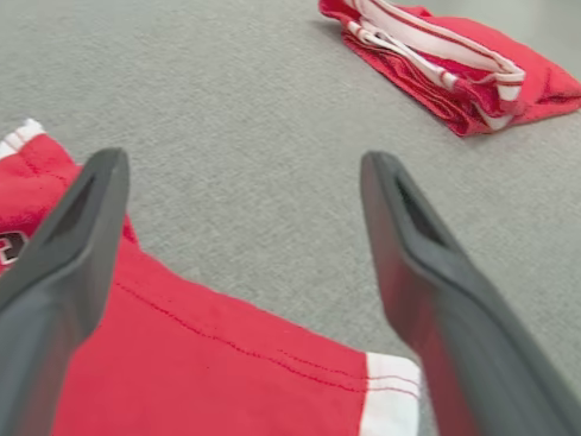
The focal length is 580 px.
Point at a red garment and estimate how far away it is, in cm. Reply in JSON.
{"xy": [472, 75], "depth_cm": 39.9}
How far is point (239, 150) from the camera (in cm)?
31.5
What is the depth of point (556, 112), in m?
0.456
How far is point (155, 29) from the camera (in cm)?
40.7
